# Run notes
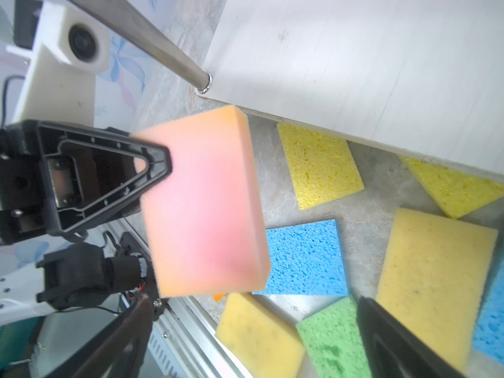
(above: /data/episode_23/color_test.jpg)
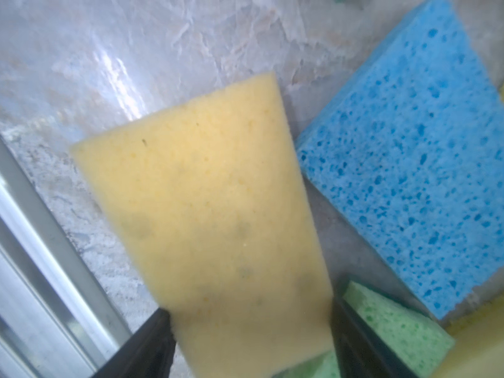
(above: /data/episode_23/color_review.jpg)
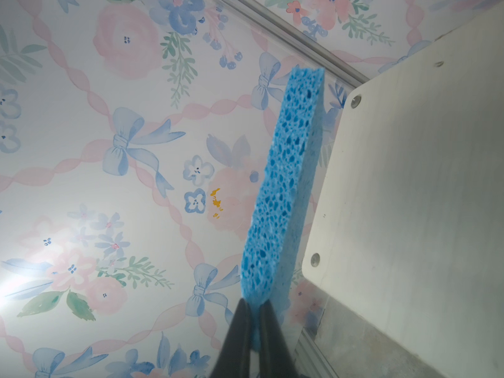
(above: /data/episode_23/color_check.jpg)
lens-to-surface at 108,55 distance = 46.8 cm.
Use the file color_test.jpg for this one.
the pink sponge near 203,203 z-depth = 12.6 cm.
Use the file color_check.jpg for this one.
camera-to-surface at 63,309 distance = 49.2 cm.
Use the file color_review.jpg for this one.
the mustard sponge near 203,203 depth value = 7.6 cm.
